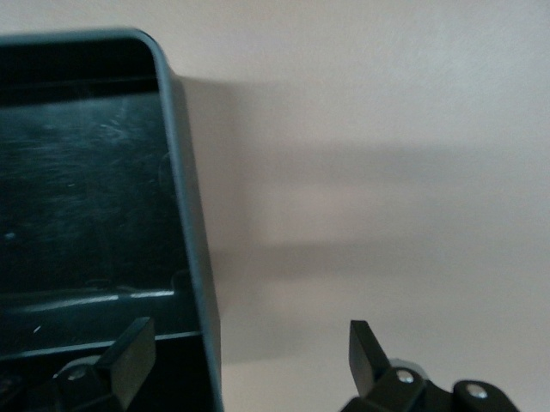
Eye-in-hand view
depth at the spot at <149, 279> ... 28 cm
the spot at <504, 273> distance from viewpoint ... 31 cm
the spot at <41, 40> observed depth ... 15 cm
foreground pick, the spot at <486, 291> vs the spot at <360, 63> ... the spot at <360, 63>
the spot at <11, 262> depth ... 26 cm
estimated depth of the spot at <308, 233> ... 28 cm
